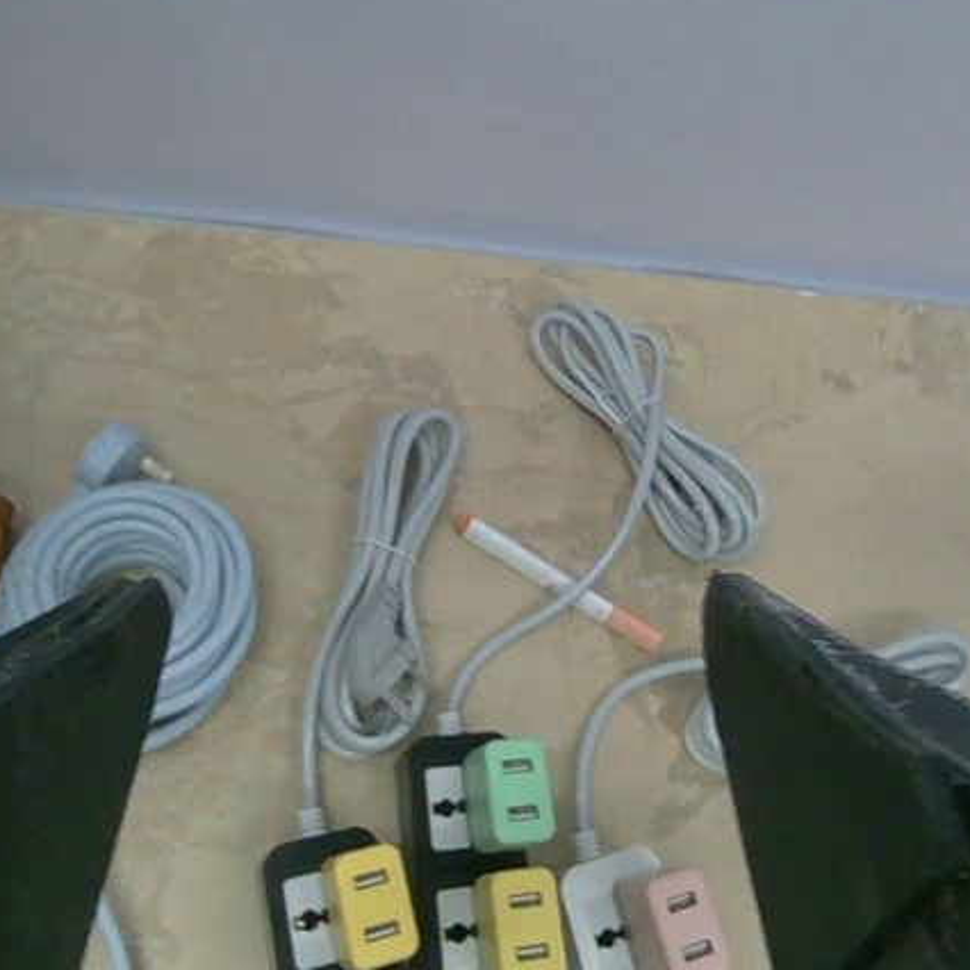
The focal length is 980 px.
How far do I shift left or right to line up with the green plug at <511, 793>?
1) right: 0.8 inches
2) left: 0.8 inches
1
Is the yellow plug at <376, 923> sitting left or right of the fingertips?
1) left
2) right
1
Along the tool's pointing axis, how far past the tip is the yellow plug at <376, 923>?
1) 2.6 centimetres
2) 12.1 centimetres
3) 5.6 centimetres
1
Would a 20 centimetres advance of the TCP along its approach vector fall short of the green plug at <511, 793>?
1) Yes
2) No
2
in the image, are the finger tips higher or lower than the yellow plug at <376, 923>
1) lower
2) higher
2
